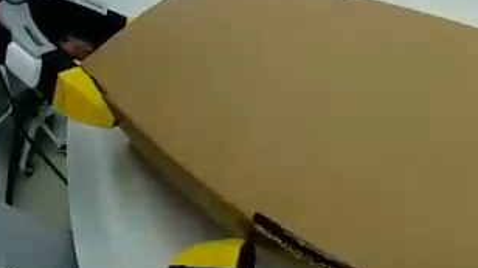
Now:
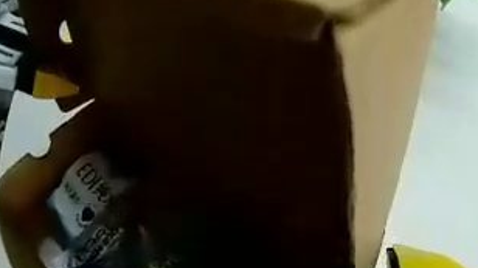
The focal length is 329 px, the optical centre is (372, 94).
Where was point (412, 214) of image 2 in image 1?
out of view
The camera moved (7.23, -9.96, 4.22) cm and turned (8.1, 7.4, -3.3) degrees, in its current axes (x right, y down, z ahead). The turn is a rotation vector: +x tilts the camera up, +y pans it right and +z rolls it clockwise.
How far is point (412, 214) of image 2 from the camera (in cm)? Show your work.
Match in image 1: out of view, so can't triangulate
Depth by eye ~ 29.1 cm
